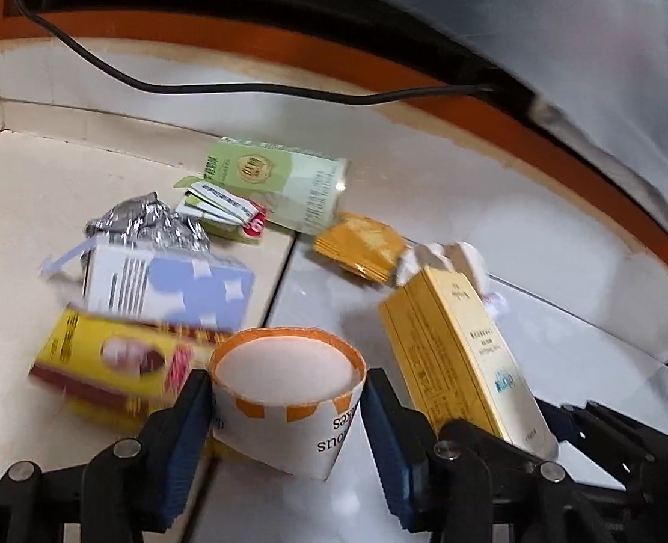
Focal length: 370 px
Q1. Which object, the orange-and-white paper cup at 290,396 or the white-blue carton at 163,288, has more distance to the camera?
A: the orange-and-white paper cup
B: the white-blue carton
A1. B

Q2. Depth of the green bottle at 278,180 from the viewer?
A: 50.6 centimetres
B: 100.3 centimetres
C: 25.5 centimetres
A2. C

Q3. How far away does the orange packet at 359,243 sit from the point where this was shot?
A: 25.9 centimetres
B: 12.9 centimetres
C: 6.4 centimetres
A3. A

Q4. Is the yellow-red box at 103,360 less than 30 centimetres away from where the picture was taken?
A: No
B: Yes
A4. B

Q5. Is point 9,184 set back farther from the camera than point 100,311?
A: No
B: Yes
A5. B

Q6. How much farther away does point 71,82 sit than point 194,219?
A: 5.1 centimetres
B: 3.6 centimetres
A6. B

